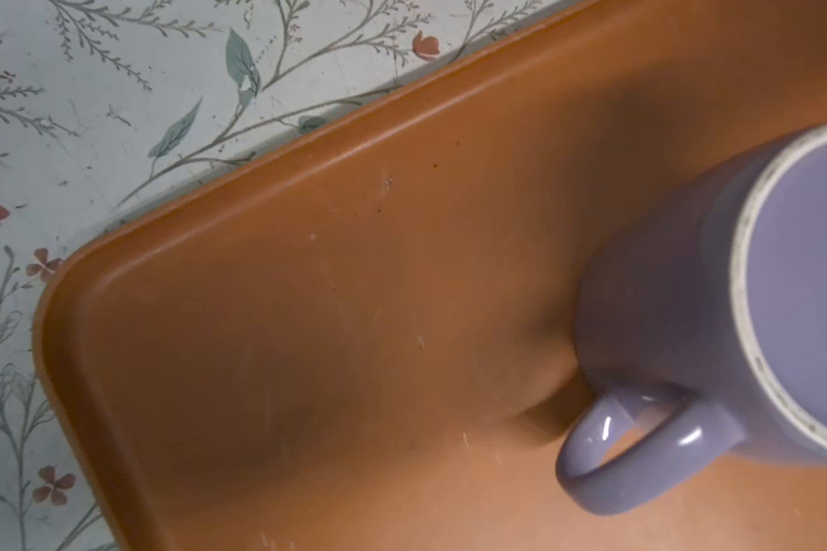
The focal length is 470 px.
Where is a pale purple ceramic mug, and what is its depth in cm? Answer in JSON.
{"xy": [802, 312], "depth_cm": 11.1}
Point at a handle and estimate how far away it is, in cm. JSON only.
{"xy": [700, 431], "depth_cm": 11.4}
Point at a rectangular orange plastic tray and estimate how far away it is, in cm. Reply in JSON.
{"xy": [304, 350], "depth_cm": 17.8}
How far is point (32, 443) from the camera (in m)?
0.171
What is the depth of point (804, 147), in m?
0.105
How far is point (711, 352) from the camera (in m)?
0.110
